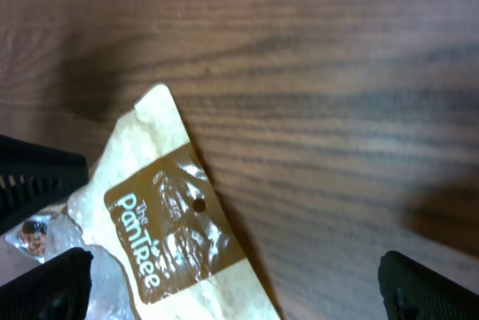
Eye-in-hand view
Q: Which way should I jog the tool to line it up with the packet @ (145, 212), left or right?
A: Left.
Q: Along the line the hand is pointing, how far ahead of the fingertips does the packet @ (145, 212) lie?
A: About 6.2 centimetres.
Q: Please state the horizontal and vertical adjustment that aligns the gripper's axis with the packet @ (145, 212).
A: Left: 5.5 centimetres, down: 2.3 centimetres.
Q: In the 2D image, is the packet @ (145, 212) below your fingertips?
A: No.
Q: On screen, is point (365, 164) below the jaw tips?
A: No.
